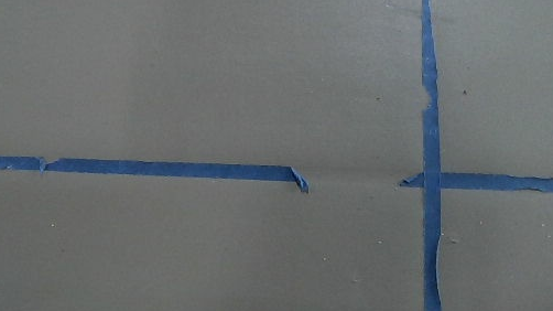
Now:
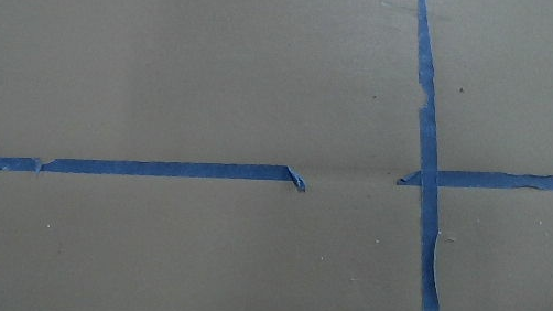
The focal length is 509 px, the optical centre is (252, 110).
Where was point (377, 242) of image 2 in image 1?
[379, 243]
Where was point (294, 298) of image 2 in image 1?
[297, 298]
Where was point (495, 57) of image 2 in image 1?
[498, 60]
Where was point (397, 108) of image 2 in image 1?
[400, 110]
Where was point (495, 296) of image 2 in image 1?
[497, 297]
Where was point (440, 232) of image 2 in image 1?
[442, 233]
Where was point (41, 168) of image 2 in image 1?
[45, 167]
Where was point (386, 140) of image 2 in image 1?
[389, 142]
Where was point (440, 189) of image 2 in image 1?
[442, 190]
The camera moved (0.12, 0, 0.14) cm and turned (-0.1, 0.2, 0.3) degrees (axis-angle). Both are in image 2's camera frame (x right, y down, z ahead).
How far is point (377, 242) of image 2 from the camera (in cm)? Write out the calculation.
In image 1: (379, 243)
Lens distortion: small
With the camera's turn undone = (379, 243) rotated by (0.1, -0.2, -0.3) degrees = (378, 241)
Shift in x = 378 − 377 = 1 px, too small to triangulate
Depth by eye ≈ 31.7 cm
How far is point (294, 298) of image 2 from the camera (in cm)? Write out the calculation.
In image 1: (297, 298)
Lens distortion: small
With the camera's turn undone = (297, 298) rotated by (0.1, -0.2, -0.3) degrees = (296, 297)
Shift in x = 296 − 294 = 2 px, too small to triangulate
Depth by eye ≈ 31.8 cm
